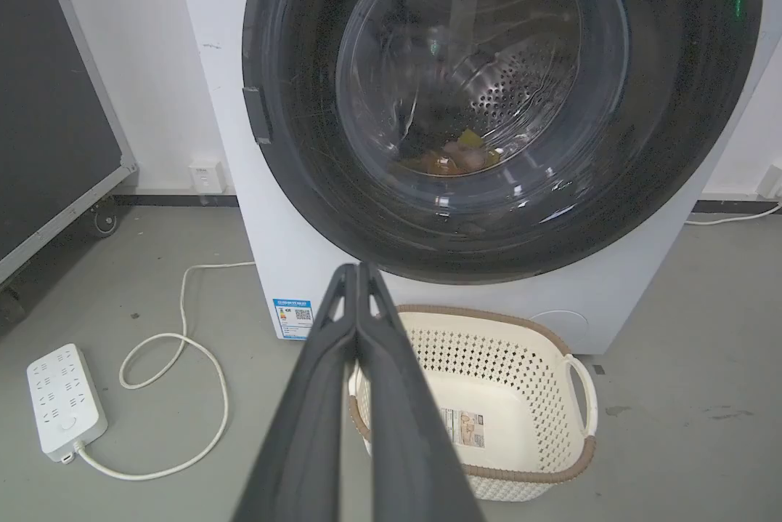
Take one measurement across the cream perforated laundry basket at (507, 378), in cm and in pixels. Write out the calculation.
Physical span ≈ 25.4 cm
Endpoints: (480, 312), (552, 485)
Span in pixels = √((552 - 480)² + (485 - 312)²) = 187 px
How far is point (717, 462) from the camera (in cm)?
51.2
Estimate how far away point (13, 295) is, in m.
0.812
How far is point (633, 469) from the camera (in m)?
0.518
